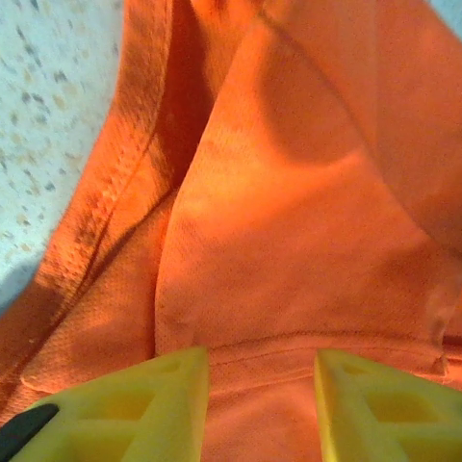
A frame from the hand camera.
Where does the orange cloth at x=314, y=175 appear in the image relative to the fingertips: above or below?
above
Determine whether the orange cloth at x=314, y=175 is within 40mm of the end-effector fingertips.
no
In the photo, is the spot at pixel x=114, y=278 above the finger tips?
yes
